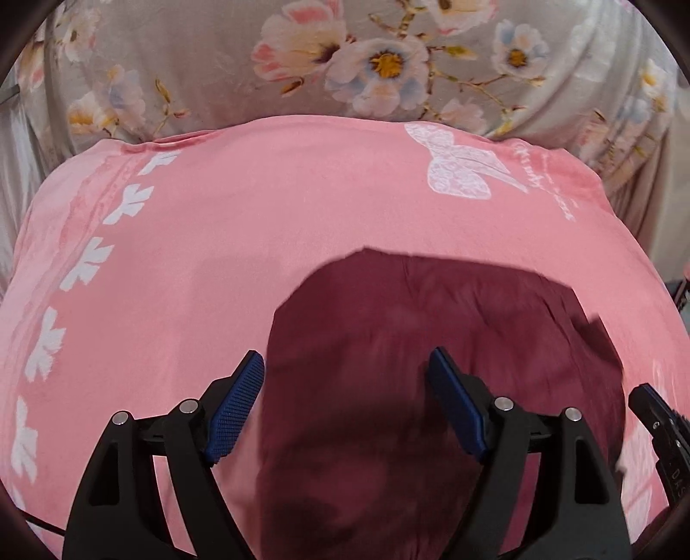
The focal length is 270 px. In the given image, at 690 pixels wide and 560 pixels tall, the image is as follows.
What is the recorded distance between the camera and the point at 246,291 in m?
0.240

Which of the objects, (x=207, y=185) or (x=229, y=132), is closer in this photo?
(x=207, y=185)

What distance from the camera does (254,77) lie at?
38.9 cm

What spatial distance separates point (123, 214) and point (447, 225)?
524mm

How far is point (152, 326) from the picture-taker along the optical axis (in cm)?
20.7

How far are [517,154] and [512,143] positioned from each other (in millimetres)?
39

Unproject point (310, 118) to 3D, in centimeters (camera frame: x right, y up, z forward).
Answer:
(-7.4, 34.0, 48.6)

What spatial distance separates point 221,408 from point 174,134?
66.7 cm

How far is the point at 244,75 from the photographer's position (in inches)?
14.89

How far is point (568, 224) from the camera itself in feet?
1.112

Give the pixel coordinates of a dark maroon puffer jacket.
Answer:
(431,345)

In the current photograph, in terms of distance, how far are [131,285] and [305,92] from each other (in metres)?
0.477

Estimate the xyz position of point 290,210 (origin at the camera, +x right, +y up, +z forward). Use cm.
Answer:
(-6.9, 8.7, 32.5)

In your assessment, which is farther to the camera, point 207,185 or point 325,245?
point 207,185

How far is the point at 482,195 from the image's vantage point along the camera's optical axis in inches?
14.17

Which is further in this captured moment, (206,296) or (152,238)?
(152,238)

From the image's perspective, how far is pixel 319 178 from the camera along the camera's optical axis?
1.200 ft

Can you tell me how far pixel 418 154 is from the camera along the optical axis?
0.435 m

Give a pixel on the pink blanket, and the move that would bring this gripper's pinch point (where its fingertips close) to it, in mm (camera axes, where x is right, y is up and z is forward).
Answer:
[259,224], offset (-105, 101, 178)
